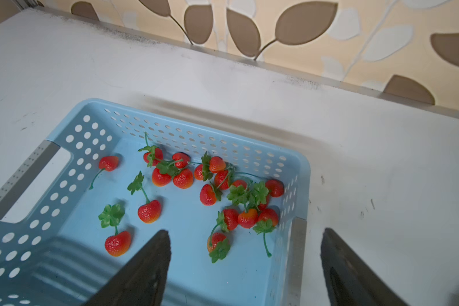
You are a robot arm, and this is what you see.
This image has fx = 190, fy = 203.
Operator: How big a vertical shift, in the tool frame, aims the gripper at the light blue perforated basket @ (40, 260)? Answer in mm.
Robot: 148 down
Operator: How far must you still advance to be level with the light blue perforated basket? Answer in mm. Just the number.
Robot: 81
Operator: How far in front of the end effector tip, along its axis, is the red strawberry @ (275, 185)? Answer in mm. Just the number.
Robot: 146
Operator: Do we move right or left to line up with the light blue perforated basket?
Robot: left
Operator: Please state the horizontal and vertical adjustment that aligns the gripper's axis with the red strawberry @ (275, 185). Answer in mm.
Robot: 48 right; 92 down
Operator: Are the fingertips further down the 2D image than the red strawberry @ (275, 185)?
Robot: yes
